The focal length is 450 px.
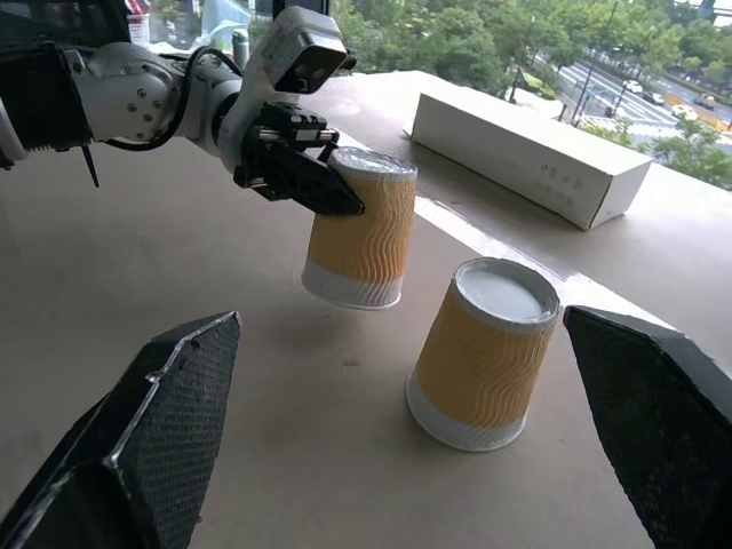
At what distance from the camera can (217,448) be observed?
88 mm

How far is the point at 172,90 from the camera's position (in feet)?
1.068

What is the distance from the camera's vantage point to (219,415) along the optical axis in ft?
0.289

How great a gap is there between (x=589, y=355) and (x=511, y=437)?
17.5 cm

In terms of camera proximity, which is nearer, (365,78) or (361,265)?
(361,265)

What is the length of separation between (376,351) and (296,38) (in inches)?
7.94

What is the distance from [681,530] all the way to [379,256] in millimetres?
236

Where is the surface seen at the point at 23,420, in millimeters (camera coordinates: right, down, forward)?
(-173, 75, 230)

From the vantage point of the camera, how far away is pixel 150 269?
340 mm

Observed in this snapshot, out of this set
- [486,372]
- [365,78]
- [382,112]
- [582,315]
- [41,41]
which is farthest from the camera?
[365,78]

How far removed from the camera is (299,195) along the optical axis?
290 mm

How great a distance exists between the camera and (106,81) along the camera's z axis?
30.0 centimetres

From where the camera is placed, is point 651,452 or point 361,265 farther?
point 361,265

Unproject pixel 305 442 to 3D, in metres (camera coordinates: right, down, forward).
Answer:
(-0.029, 0.089, 0.239)

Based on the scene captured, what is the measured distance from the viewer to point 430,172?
1.786ft

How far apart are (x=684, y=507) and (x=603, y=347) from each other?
29 millimetres

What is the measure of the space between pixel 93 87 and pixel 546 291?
12.22 inches

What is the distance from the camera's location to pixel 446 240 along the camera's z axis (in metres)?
0.422

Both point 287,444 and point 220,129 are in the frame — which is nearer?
point 287,444

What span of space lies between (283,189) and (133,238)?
156 millimetres

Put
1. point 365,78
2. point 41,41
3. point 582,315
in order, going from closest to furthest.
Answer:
point 582,315 < point 41,41 < point 365,78

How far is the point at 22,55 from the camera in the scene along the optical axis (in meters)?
0.274

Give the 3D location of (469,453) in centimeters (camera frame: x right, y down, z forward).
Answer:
(5.9, 9.6, 24.1)
